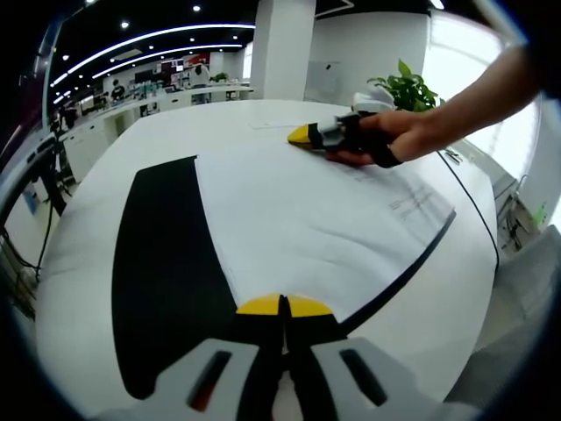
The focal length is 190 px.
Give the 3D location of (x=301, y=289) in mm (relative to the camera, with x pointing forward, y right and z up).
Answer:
(126, 13, -58)

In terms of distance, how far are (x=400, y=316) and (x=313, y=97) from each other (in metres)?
3.755

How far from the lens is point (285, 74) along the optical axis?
2285mm

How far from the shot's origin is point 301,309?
0.300ft

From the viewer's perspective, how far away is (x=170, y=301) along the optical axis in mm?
107

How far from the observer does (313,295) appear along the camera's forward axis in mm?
123

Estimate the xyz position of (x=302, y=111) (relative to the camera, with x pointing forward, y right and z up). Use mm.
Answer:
(685, 83, 406)

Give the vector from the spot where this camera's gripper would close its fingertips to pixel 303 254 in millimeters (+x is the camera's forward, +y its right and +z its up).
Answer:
(34, 14, 21)

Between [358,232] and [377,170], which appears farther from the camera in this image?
[377,170]

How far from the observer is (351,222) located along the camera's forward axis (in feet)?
0.596

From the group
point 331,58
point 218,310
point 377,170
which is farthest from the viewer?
point 331,58

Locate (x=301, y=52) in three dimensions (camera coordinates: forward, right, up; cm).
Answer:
(209.5, 30.1, 247.3)

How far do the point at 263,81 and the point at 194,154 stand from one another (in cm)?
266.7

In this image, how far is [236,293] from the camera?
121 millimetres

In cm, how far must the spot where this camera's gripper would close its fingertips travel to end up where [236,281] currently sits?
4.0

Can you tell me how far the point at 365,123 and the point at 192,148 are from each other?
0.307m

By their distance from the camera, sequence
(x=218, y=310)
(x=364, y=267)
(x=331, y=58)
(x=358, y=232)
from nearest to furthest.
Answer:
(x=218, y=310) < (x=364, y=267) < (x=358, y=232) < (x=331, y=58)

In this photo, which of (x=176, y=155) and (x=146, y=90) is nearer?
(x=176, y=155)

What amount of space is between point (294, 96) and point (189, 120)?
2709 mm

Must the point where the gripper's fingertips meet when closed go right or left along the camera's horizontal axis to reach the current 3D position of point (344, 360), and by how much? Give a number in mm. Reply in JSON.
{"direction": "right", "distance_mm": 21}

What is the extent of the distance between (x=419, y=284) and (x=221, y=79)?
232.11 inches

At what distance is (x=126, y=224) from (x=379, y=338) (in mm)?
268

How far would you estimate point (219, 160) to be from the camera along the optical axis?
27.2 cm

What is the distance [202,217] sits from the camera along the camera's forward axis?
0.585ft

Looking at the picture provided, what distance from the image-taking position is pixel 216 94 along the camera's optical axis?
3884 mm

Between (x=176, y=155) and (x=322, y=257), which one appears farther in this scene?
(x=176, y=155)

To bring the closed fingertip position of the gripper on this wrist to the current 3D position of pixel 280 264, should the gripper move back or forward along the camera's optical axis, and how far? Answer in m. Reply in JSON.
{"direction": "forward", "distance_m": 0.026}
